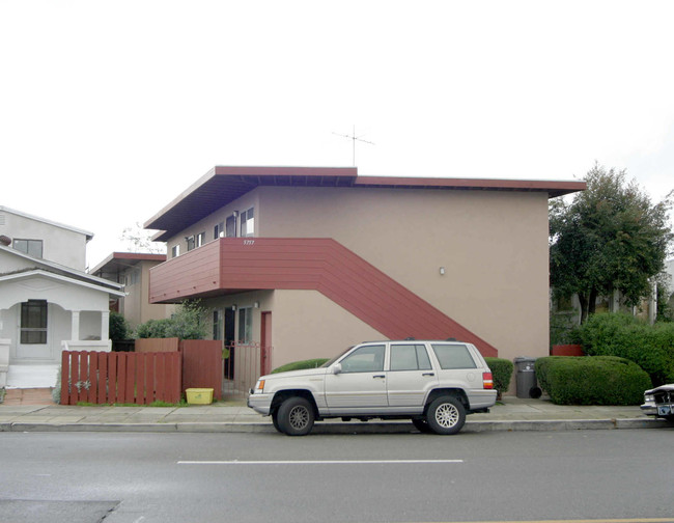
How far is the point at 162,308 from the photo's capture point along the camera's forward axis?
35.5m

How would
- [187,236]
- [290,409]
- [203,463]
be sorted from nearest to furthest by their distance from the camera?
[203,463], [290,409], [187,236]

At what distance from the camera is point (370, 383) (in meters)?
13.3

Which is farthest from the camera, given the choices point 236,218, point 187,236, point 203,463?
point 187,236

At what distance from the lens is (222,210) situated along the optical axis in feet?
81.1

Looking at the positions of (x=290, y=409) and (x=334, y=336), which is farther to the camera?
(x=334, y=336)

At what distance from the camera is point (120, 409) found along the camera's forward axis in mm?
16234

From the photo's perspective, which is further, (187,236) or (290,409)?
(187,236)

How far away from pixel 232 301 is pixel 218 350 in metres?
6.03

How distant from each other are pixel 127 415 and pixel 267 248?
5837 millimetres

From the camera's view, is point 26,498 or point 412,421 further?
point 412,421

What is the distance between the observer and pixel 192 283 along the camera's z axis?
22.5 meters

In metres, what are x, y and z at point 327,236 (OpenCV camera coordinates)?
(-0.28, -0.71, 20.80)

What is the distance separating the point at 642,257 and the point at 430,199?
8300 millimetres

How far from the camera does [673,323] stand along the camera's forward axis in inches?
762

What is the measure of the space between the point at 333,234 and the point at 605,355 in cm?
795

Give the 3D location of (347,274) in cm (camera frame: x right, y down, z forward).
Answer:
(29, 34, 1947)

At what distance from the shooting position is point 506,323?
21.3 meters

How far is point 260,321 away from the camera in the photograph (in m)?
20.8

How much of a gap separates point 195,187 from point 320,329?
587cm

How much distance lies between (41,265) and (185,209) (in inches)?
206

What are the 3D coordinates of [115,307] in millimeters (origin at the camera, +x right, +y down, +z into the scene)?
(-12258, 2555, 41125)

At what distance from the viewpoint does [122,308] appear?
40.8 meters
